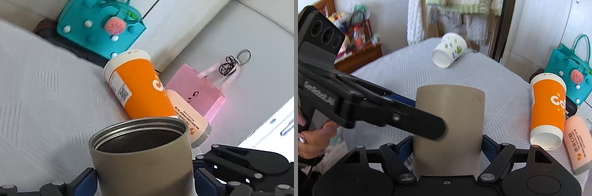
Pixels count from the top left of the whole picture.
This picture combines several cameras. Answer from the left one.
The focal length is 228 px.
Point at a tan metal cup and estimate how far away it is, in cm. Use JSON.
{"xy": [144, 172], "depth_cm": 12.9}
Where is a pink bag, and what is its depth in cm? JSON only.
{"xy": [197, 96], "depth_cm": 103.5}
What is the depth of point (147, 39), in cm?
112.7
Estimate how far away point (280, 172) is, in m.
0.171
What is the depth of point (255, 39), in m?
0.963
